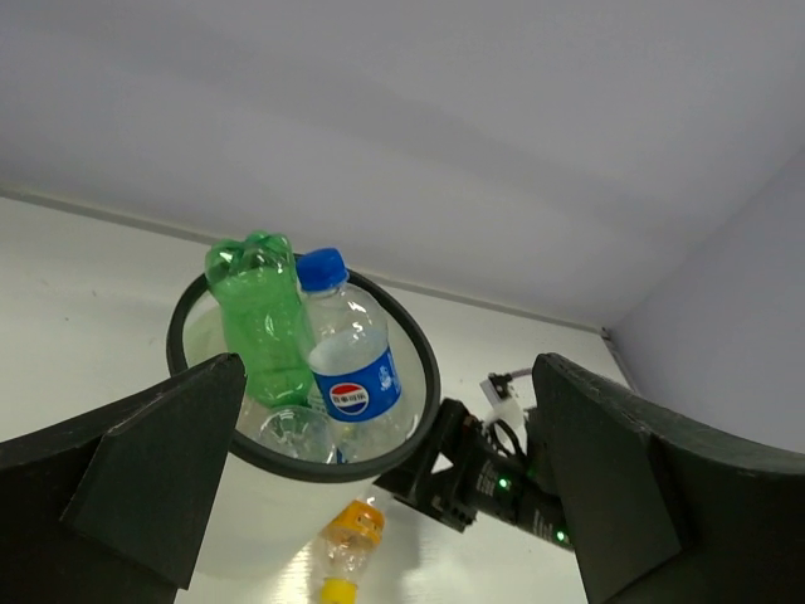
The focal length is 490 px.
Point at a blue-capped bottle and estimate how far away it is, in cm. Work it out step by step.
Position in the image: (345, 349)
Endpoints: (309, 363), (388, 342)
Span in the image = √((388 - 309)² + (363 - 342)²) = 82 px
Physical span ≈ 5.3 cm
Depth = focal length · physical span / span in the image = 490 · 5.3 / 82 = 31.7 cm
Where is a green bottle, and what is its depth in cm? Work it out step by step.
Position in the image: (249, 273)
Endpoints: (245, 240), (271, 406)
Span in the image = √((271 - 245)² + (406 - 240)²) = 168 px
Physical span ≈ 11.4 cm
Depth = focal length · physical span / span in the image = 490 · 11.4 / 168 = 33.2 cm
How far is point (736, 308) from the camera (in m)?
0.87
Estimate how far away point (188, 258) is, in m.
0.69
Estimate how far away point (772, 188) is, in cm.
85.3
